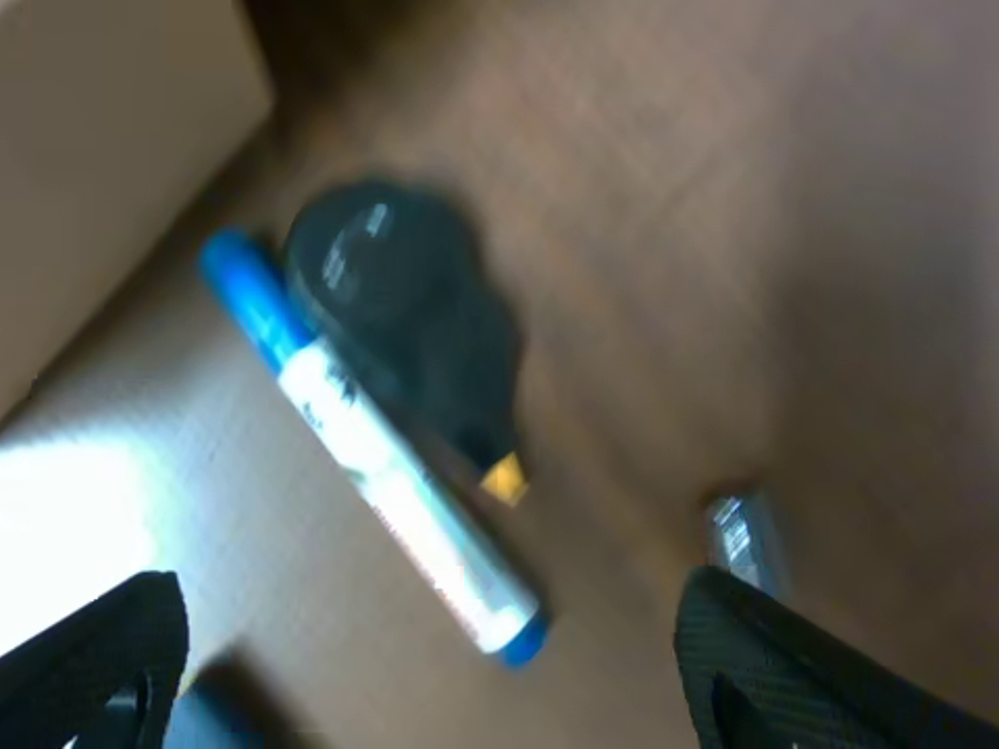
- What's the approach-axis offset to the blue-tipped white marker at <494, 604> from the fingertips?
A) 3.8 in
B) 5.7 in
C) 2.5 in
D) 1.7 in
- C
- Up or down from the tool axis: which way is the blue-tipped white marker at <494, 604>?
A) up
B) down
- B
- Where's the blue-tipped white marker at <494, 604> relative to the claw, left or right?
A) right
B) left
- A
